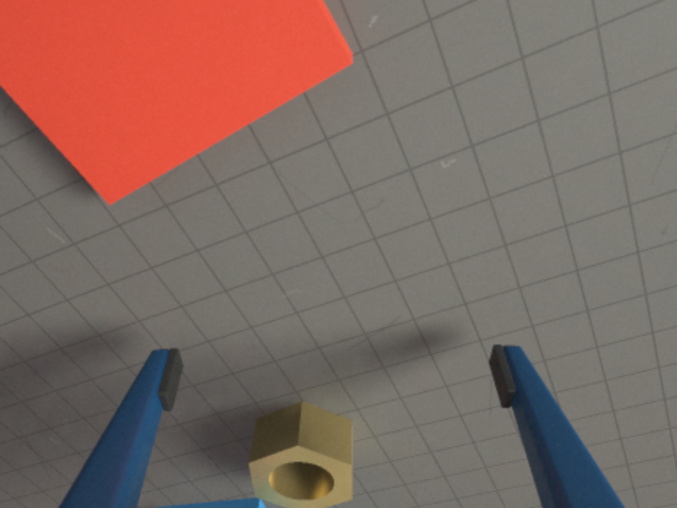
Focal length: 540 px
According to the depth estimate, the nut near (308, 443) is 6.6 in from the camera.
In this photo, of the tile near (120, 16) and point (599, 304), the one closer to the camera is the tile near (120, 16).
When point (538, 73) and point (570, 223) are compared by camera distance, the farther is point (570, 223).
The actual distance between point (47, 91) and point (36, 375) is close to 4.1 in.
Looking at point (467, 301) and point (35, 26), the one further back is point (467, 301).
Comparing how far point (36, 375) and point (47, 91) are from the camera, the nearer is point (47, 91).
